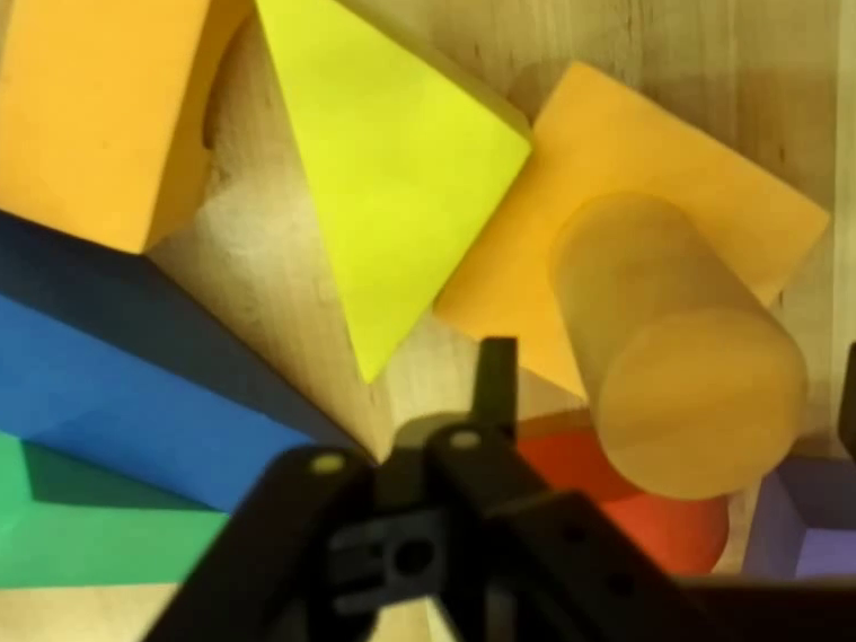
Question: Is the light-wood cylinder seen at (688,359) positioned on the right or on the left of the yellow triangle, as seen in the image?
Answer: right

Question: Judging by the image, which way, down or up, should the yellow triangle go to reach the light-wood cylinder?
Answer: down

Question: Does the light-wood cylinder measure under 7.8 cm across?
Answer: yes

